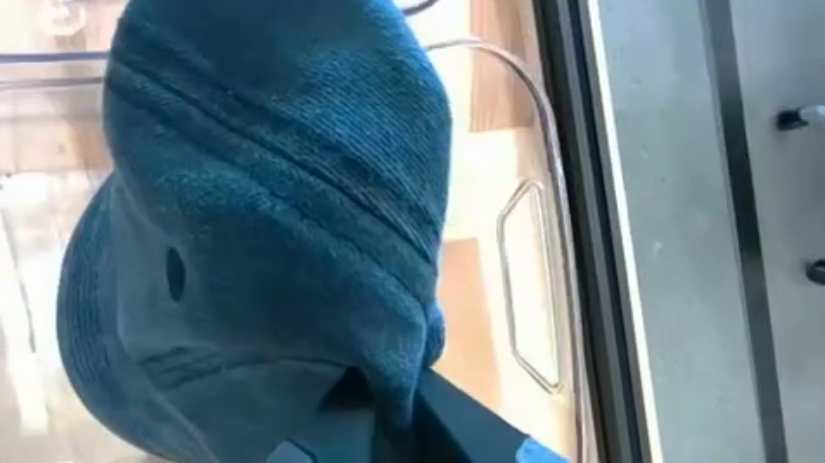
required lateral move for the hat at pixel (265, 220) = Left.
